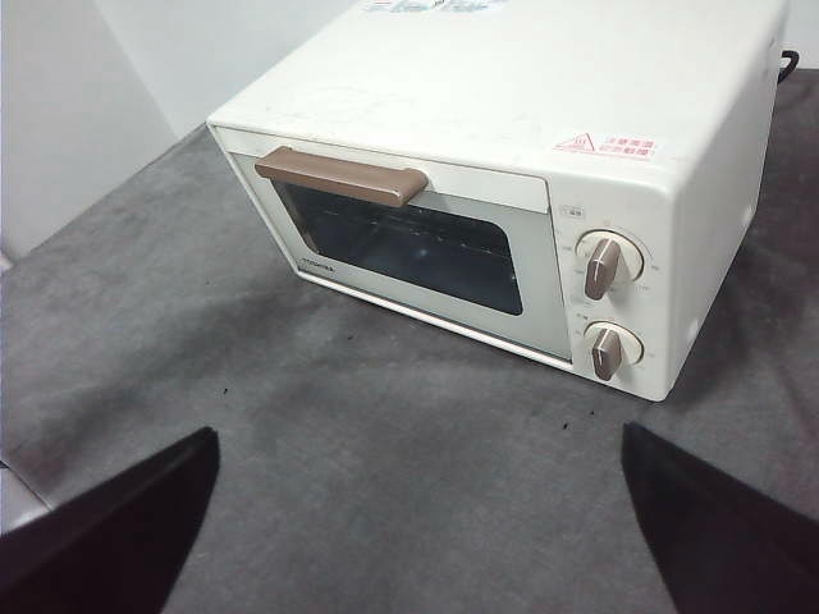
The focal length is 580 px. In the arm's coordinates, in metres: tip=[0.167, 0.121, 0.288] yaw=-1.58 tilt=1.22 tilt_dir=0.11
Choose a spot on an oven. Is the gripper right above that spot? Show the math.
Oven: pixel (512, 179)
Going straight down, the gripper lands: below the image
Error right in the image ≈ 0.029 m
Error up in the image ≈ 0.204 m
Image right, in the arm's axes = (cos(yaw), sin(yaw)) = (cos(-1.58), sin(-1.58)) = (-0.009, -1.000)
Image up, in the arm's axes = (-sin(yaw), cos(yaw)) = (1.000, -0.009)
Move = error right × image right + error up × image up = 0.029 × (-0.009, -1.000) + 0.204 × (1.000, -0.009) = (0.204, -0.031) m
Target = tip + move = (0.167, 0.121) + (0.204, -0.031) = (0.371, 0.090) m
Length of the move = √(0.204² + (-0.031)²) = 0.206 m
Lined up (within 0.02 m)? 0.206 ≥ 0.02, so no
